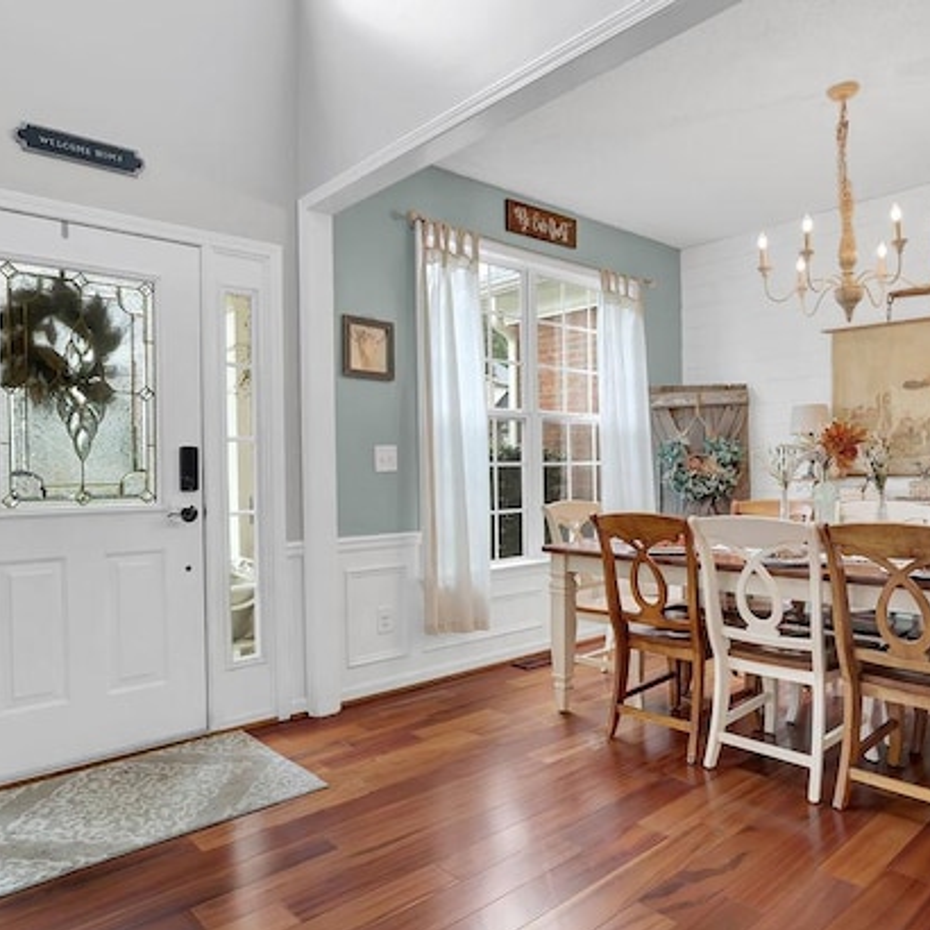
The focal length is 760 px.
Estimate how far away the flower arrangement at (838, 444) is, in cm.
299.2
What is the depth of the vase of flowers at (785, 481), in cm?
314.6
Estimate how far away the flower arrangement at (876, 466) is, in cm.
295.4
